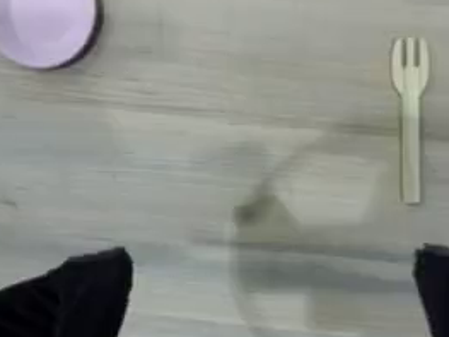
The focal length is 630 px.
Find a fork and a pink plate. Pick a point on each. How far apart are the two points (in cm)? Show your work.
Fork: pixel (410, 60), depth ≈ 42.9 cm
Pink plate: pixel (40, 0), depth ≈ 43.1 cm
Offset across the image ≈ 25.9 cm
Depth offset = 43.1 − 42.9 = 0.2 cm
Total distance = √(offset across the image² + depth offset²) = √(25.9² + 0.2²) = 25.9 cm
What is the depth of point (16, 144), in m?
0.45
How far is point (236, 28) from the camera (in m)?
0.43
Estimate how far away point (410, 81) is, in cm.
42.8
